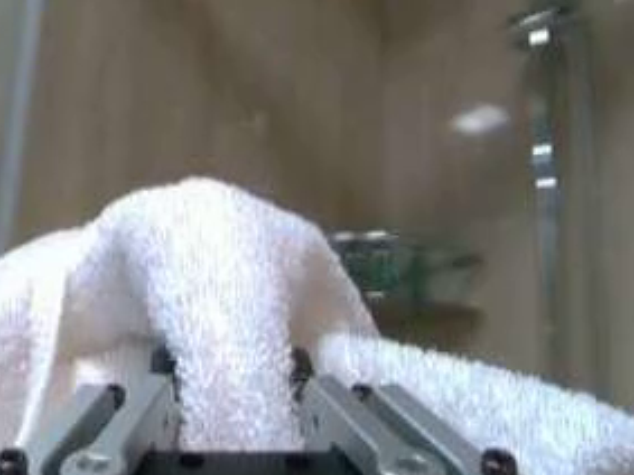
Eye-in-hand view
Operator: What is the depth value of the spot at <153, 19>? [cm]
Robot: The spot at <153, 19> sits about 123.3 cm away.
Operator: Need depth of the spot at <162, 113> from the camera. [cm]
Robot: 122.5 cm, roughly.
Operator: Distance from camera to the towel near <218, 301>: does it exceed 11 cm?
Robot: yep
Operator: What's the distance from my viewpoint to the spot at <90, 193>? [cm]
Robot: I'd estimate 112.8 cm.
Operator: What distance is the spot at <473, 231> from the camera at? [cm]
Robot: 127.6 cm from the camera.
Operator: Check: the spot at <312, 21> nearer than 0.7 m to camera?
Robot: nope
